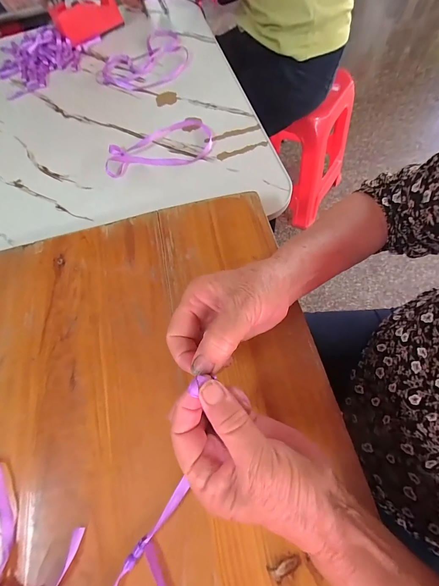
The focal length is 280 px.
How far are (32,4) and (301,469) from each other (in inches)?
117.59

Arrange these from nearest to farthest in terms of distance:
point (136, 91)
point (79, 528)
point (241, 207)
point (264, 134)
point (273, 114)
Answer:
point (79, 528)
point (241, 207)
point (264, 134)
point (136, 91)
point (273, 114)

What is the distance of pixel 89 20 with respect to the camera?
67.7 cm

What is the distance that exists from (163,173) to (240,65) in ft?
1.988

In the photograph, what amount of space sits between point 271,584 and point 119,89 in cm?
81.4

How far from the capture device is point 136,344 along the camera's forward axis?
313 mm

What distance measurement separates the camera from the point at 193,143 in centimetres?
51.0

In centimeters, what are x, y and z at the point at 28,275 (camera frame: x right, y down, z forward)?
(-25.0, -2.2, 36.9)

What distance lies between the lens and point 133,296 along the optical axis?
0.339 metres

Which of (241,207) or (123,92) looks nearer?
(241,207)

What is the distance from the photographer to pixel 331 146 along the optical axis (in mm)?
1116

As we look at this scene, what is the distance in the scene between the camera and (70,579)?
0.238m

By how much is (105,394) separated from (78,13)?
34.28 inches

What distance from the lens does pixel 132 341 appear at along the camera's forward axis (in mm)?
315

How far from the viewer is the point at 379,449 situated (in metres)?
0.327

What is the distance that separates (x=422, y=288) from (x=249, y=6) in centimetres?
104.3

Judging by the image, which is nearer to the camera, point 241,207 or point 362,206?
point 362,206

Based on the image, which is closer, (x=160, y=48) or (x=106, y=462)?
(x=106, y=462)

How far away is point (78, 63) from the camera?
2.189ft

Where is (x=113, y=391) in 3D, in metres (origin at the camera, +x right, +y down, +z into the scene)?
(-0.112, 0.104, 0.297)

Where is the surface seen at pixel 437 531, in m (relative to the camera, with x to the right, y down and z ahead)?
(0.214, 0.234, 0.276)

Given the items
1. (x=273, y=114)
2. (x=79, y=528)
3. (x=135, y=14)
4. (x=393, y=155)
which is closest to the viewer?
(x=79, y=528)

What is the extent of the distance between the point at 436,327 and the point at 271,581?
0.255 m
